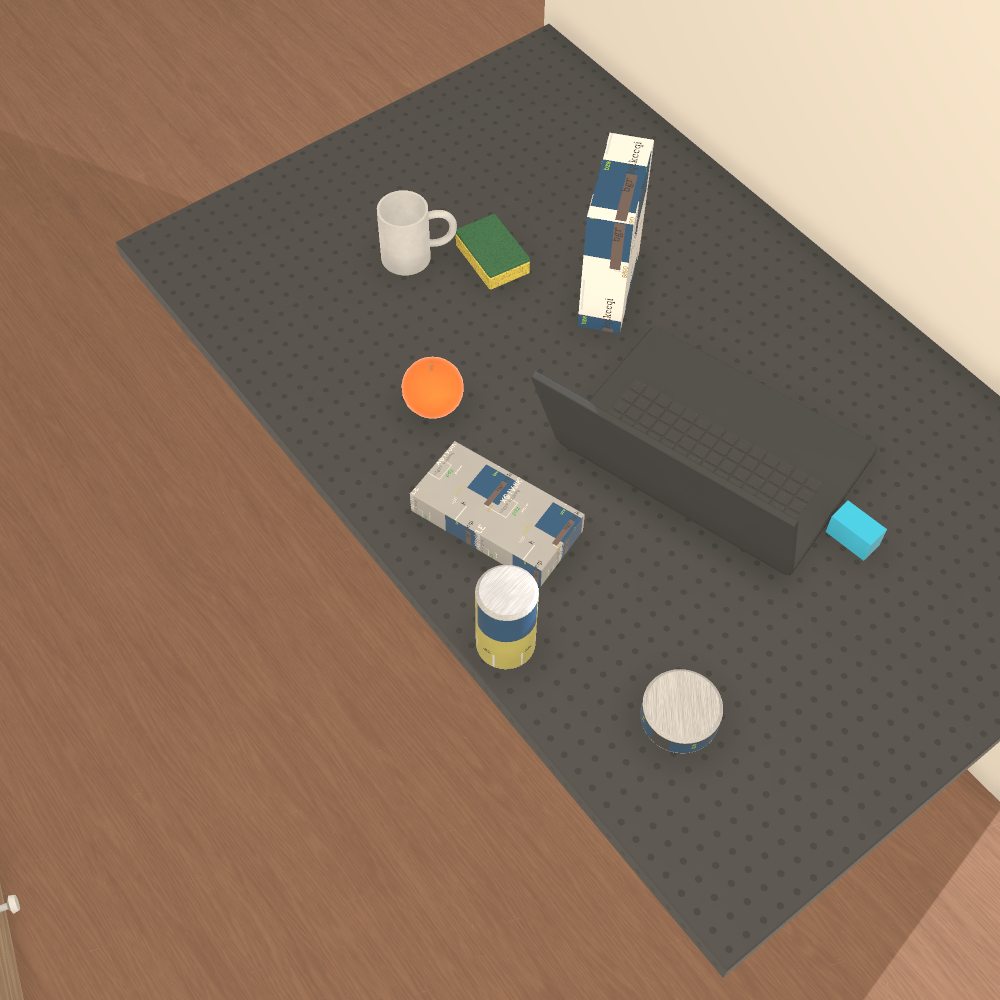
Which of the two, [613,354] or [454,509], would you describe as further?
[613,354]

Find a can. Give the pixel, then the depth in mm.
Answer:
(506, 616), 1391 mm

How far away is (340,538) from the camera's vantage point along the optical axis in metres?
2.467

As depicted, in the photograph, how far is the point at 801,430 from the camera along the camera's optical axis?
1656 millimetres

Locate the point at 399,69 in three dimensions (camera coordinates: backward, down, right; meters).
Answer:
(-3.157, -0.999, -0.233)

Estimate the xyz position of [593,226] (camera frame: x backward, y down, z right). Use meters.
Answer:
(-1.602, -0.322, 0.110)

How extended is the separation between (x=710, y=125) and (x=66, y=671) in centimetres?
138.2

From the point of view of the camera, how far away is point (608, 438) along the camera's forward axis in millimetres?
1497

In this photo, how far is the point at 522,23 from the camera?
324.9cm

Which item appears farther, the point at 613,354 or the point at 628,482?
the point at 613,354

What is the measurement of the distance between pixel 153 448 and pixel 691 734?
1478mm

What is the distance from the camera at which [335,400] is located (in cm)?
169.0

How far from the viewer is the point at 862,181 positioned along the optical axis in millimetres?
1700

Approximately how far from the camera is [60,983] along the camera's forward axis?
2.040 meters

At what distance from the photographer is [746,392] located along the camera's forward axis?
1.686 metres

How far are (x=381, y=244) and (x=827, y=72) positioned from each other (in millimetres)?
596

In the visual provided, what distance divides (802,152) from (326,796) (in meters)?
1.229
